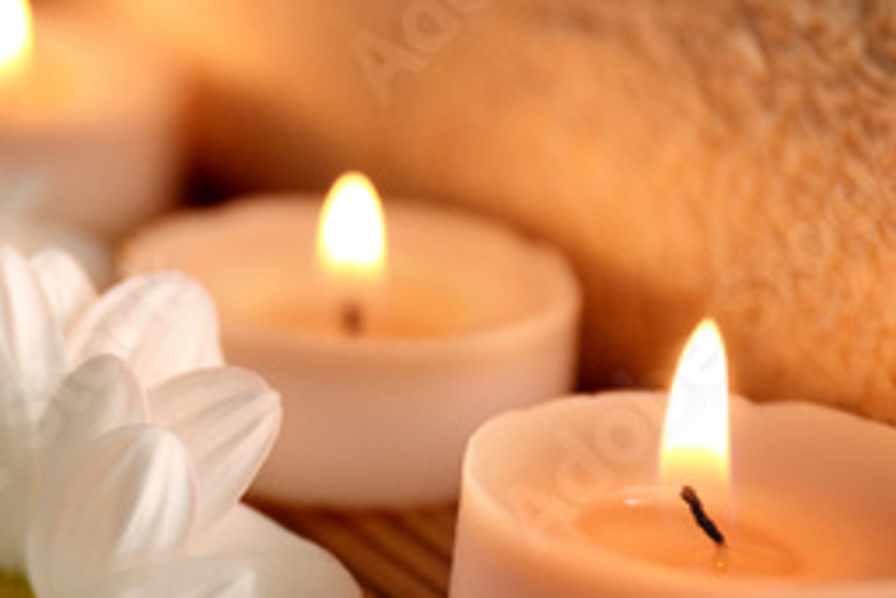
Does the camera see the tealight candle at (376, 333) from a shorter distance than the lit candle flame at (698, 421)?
no
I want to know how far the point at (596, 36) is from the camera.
29.5 cm
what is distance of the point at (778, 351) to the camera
27.9 cm
